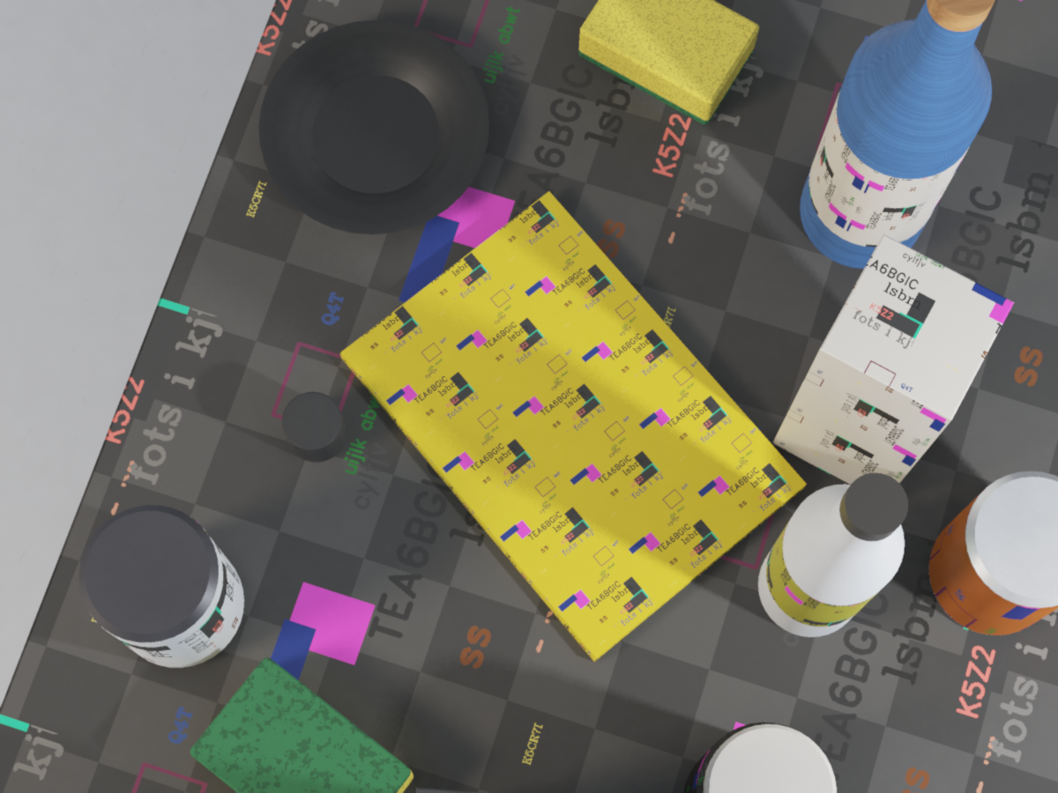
The range from the camera to the point at 47,489 is 196.4 centimetres.
Seen from the camera, the bottle at 834,555 lies at a depth of 101.1 centimetres.
The actual distance between the point at 441,456 and the point at 193,663 is close to 18.5 centimetres.
Of the box at 892,366 and the book at 572,424, the camera is farther from the book.
The distance between the lens and the point at 135,568 is 107.0 centimetres.
The distance between the lens and the point at 193,663 is 115.5 centimetres.
The camera sees the point at 87,596 at a depth of 106.7 centimetres.
